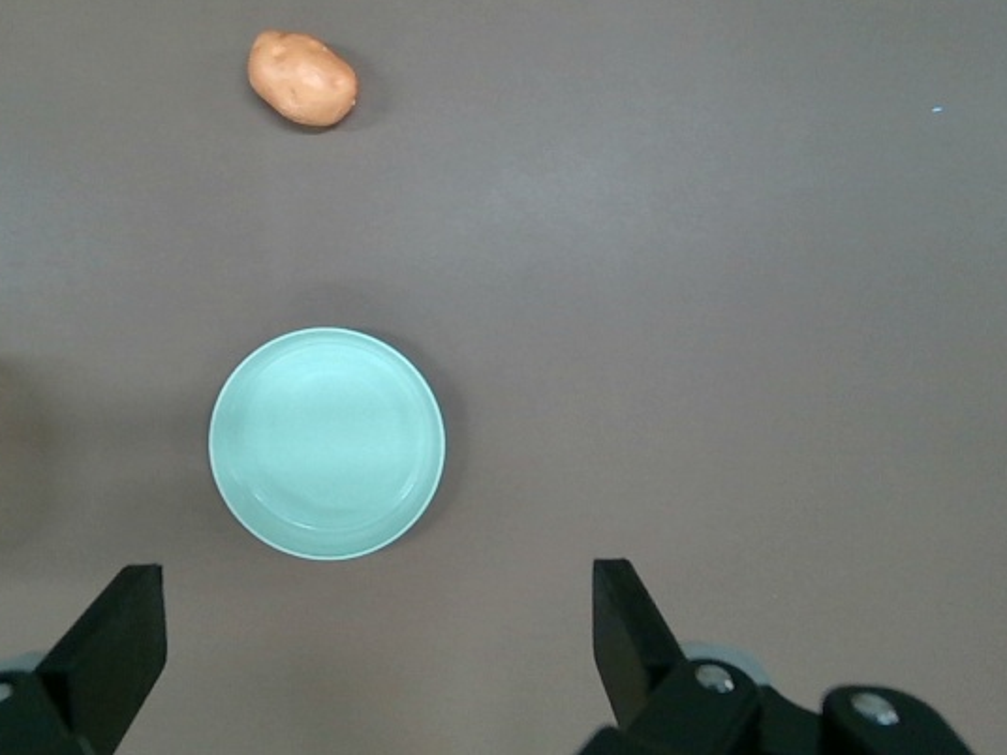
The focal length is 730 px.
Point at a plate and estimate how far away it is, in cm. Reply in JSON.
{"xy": [324, 425], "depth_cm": 62.9}
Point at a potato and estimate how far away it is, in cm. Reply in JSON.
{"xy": [307, 83], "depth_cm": 57.4}
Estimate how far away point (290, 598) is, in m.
0.643
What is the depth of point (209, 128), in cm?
62.7
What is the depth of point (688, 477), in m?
0.639
